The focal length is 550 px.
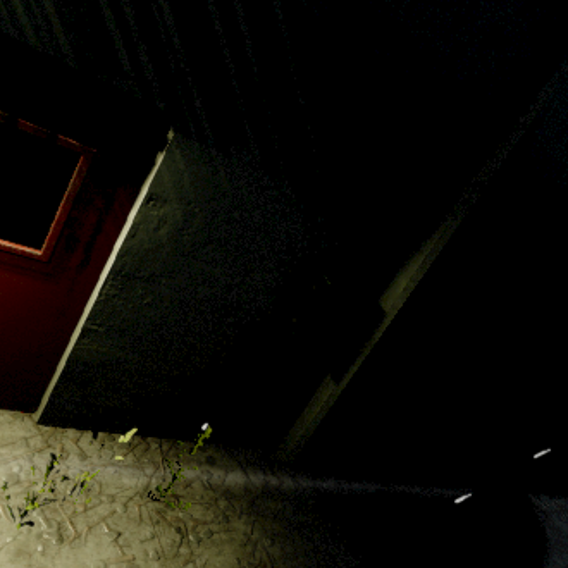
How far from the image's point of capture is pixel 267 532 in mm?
4214

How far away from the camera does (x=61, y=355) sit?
4020mm

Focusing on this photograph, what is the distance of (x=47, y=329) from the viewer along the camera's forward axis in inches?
153

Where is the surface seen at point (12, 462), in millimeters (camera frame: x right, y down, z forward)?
(-1697, 1160, 3790)

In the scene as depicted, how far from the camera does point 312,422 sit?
479 centimetres

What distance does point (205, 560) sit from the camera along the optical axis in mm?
3767

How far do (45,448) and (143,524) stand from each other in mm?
853

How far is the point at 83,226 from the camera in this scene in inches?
141

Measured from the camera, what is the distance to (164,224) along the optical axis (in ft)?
11.8

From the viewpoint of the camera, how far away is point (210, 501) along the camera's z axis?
13.9 ft

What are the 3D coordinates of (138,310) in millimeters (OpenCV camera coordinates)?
(-933, 194, 3871)

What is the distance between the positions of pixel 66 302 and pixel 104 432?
3.75ft

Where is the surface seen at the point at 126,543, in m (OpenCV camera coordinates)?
(-0.97, 1.67, 3.63)

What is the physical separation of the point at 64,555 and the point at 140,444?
1.10 m

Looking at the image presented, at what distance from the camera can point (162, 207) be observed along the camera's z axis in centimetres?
353
